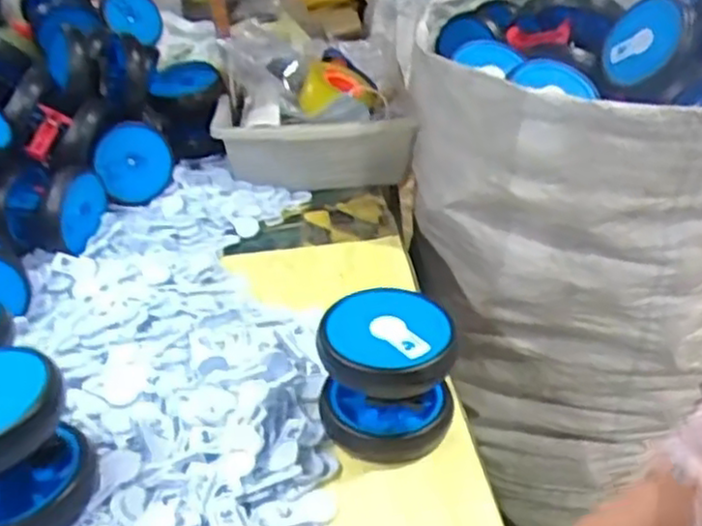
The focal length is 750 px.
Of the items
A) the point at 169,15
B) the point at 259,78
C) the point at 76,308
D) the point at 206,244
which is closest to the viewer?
the point at 76,308

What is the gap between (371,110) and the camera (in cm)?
128.7

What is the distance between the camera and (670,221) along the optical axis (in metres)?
0.939

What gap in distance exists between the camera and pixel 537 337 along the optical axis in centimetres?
110.2

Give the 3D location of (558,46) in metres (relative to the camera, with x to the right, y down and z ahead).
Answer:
(0.291, -0.303, 1.047)

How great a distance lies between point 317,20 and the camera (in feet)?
8.634

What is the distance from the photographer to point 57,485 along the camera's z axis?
655 millimetres

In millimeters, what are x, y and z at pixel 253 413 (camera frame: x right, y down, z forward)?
(-97, 150, 743)

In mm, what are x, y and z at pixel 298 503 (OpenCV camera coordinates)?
(-48, 218, 676)

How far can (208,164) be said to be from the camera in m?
1.279

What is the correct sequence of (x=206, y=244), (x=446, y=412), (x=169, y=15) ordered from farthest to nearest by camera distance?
1. (x=169, y=15)
2. (x=206, y=244)
3. (x=446, y=412)

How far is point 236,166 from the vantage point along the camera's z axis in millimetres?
1314

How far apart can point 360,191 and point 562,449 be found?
0.545m

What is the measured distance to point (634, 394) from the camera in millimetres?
1145

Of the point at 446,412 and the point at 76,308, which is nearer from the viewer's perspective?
the point at 446,412

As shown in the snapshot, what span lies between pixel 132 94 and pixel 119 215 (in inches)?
9.69

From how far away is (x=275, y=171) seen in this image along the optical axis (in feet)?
4.301

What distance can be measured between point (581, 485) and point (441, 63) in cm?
74.0

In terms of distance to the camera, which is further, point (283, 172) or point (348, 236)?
point (283, 172)

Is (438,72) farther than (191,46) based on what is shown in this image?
No

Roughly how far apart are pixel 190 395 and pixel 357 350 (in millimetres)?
189

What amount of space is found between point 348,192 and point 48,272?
0.497 metres

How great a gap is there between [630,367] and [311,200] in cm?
55.7
